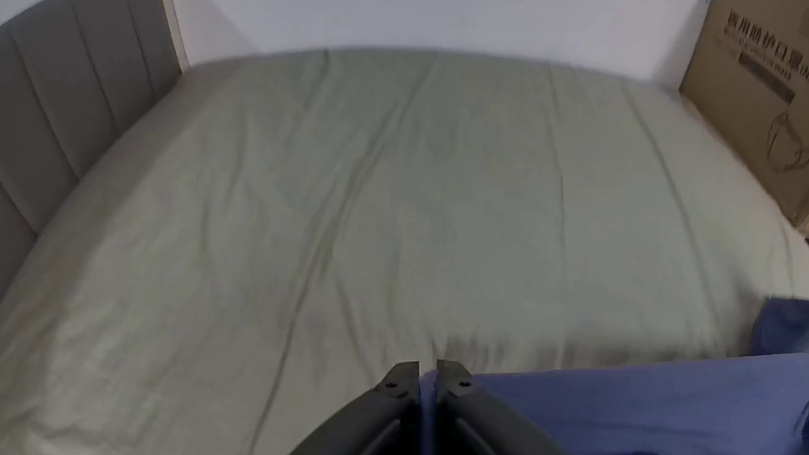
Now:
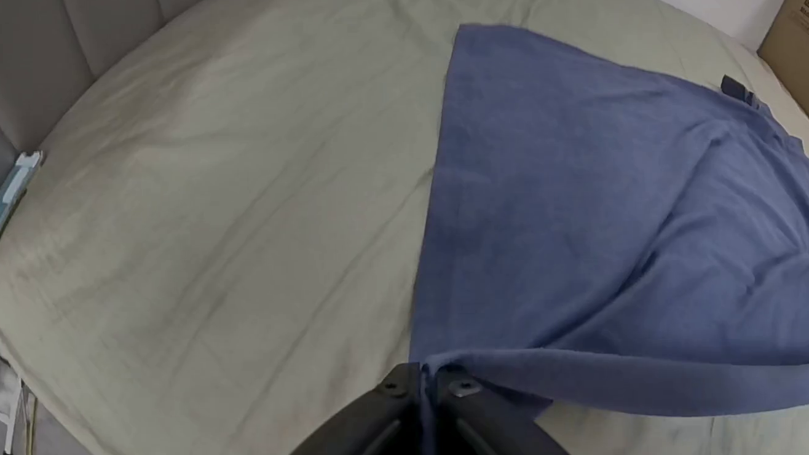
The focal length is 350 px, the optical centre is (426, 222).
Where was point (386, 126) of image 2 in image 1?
[173, 431]
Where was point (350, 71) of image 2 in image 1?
[150, 350]
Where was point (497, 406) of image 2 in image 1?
on the gripper
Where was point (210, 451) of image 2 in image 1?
out of view
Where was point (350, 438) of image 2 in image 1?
on the gripper
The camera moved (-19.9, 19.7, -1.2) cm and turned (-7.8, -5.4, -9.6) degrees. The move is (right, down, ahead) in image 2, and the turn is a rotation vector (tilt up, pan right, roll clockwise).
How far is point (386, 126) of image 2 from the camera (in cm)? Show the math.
Match in image 1: (173, 431)
Lens distortion: too large to triangulate
Depth by eye ≈ 28.0 cm
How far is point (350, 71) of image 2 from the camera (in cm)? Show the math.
Match in image 1: (150, 350)
Lens distortion: too large to triangulate
Depth by eye ≈ 32.5 cm
